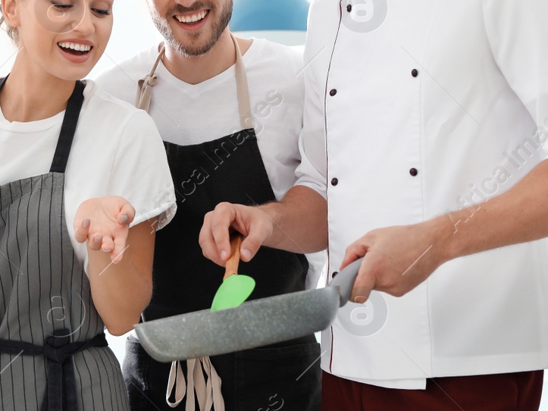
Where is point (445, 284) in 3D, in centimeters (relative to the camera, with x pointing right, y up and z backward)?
(22, -10, -122)

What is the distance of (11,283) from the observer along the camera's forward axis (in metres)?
1.20

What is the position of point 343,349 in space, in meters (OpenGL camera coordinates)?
(0.10, -0.20, -1.28)

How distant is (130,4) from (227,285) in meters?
5.68

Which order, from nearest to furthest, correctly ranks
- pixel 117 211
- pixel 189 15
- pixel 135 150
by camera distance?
pixel 117 211
pixel 135 150
pixel 189 15

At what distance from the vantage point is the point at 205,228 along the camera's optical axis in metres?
1.26

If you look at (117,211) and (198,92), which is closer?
(117,211)

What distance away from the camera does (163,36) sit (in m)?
1.61

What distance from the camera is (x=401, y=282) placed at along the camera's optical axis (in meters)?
1.07

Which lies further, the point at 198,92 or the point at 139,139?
the point at 198,92

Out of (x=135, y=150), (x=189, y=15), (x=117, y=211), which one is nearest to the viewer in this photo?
(x=117, y=211)

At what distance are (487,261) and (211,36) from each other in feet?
2.02

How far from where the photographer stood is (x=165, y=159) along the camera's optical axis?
50.8 inches

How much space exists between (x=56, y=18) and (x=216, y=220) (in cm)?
37

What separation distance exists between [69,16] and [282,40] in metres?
1.74

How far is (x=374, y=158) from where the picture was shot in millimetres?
1280

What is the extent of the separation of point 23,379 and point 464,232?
0.59m

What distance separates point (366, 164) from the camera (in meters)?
1.29

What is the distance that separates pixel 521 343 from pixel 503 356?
0.03m

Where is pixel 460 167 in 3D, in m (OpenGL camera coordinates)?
(0.24, 0.05, -1.22)

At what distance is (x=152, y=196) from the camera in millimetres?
1244

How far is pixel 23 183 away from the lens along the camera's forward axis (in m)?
1.22

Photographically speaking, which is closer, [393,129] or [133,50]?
[393,129]
